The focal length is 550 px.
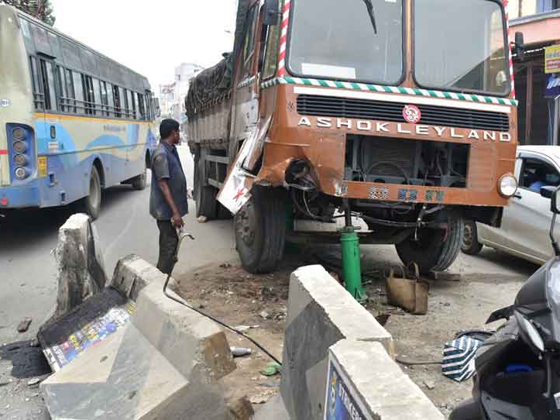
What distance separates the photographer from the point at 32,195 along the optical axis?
24.6 ft

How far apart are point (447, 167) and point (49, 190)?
5549 millimetres

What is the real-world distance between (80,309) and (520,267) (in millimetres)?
5606

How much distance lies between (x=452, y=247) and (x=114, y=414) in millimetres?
4249

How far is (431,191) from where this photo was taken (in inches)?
202

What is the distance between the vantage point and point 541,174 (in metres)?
6.88

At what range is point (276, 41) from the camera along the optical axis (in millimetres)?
5395

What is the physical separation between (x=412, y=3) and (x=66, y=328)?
4.23 metres

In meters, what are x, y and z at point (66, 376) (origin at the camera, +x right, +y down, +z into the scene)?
(-1.31, 1.02, 3.37)

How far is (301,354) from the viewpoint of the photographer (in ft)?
8.98

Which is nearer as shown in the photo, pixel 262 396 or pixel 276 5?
pixel 262 396

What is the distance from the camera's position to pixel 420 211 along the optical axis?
5.34 m

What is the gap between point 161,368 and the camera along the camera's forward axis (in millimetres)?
3085

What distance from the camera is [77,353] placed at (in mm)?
3874

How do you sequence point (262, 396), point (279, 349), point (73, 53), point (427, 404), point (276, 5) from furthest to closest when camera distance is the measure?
1. point (73, 53)
2. point (276, 5)
3. point (279, 349)
4. point (262, 396)
5. point (427, 404)

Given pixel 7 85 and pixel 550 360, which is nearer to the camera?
pixel 550 360

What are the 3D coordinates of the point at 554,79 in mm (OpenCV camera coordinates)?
(6095, -2894, 12358)

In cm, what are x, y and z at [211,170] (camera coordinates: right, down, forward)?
(-116, -66, 931)

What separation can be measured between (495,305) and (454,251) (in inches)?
31.5

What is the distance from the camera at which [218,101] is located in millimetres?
8416

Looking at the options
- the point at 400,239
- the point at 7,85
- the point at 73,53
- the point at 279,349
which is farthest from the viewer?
the point at 73,53

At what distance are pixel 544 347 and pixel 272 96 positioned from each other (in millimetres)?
3842

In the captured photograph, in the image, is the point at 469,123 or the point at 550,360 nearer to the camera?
the point at 550,360
